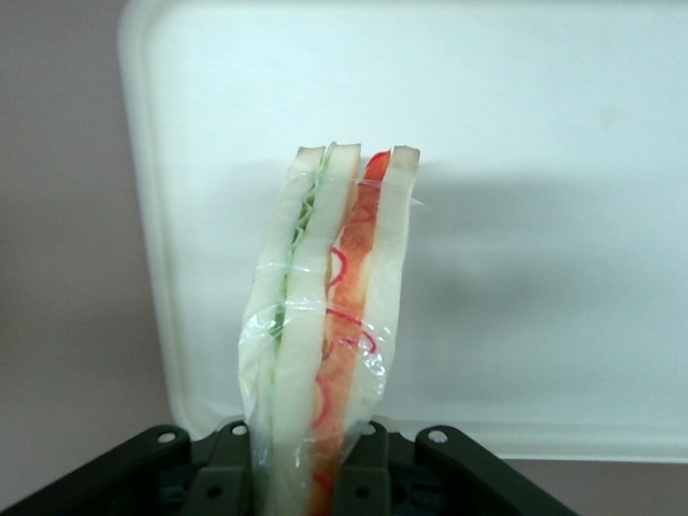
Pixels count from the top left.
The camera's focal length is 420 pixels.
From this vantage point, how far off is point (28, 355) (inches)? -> 10.5 inches
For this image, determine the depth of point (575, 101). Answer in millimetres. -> 211 millimetres
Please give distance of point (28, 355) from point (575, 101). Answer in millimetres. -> 356 millimetres
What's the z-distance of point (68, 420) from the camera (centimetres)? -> 28.1 centimetres
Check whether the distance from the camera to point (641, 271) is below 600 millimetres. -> Yes
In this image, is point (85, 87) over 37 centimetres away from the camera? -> No
